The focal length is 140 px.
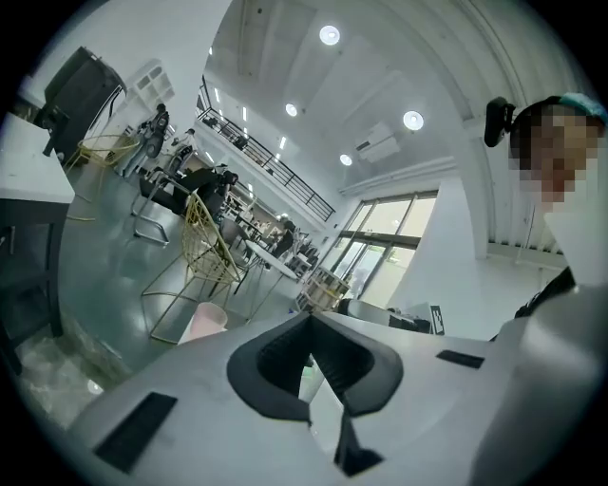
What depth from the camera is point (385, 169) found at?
448.6 centimetres

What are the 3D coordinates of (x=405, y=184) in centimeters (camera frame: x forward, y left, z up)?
(382.7, -311.0, 183.8)

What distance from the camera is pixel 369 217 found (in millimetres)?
4930

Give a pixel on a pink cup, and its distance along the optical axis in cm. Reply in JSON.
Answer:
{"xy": [203, 323], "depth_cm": 25.1}

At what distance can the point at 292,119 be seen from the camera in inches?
186.17

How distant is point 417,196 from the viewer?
3526 mm

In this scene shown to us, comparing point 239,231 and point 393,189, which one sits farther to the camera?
point 393,189

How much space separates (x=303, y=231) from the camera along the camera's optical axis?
6558 mm

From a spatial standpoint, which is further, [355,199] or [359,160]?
[355,199]

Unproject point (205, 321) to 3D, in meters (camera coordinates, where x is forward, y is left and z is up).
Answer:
(0.258, 0.223, -0.175)

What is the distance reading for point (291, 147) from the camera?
5685 millimetres

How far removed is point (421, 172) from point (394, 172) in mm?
892

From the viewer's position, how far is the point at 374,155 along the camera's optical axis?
416.0 centimetres

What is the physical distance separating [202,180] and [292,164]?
5.322m

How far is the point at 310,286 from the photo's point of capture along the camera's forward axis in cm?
264.2

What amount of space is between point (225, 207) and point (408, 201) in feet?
20.610

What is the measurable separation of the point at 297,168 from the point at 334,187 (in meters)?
1.925
